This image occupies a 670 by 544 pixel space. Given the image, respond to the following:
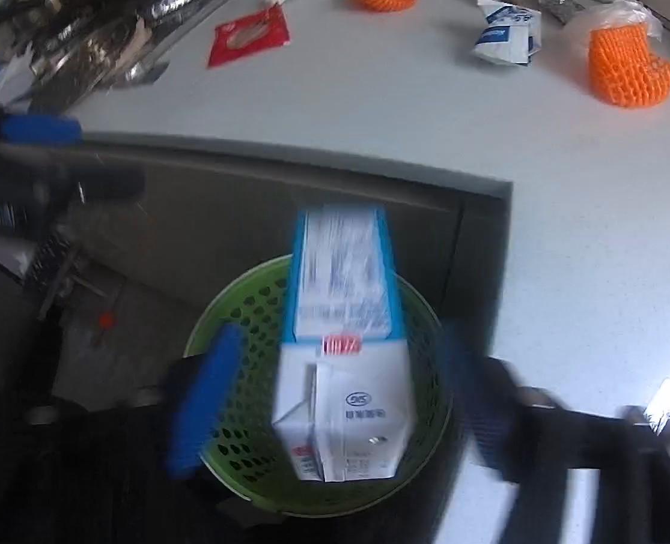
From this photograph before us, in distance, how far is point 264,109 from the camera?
279mm

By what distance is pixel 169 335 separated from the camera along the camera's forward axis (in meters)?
1.181

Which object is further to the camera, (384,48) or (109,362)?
(109,362)

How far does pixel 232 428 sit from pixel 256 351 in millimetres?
115

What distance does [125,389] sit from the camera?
111.4cm

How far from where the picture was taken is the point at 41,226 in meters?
0.100

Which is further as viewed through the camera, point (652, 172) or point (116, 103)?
point (116, 103)

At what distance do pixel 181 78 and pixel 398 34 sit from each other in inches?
9.21

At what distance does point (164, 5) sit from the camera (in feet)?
1.477

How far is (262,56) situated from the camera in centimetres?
32.4

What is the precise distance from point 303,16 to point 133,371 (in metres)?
1.226

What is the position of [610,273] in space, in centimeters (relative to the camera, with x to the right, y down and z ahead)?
(15.7, 0.6, 17.0)

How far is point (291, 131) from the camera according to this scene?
0.260m

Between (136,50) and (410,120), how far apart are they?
400 mm

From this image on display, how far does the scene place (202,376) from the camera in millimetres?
100

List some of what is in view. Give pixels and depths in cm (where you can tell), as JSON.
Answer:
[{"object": "blue-and-white milk carton", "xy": [340, 347]}, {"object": "red packet", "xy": [250, 35], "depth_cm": 35.1}, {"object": "grey countertop", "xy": [400, 113], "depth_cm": 25.1}, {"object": "crumpled blue-and-white carton", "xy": [508, 32], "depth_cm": 23.5}, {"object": "green perforated basket", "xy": [244, 371]}]

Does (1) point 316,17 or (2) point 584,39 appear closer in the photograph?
(2) point 584,39

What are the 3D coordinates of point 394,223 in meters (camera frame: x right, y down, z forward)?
(0.051, -0.041, 0.312)
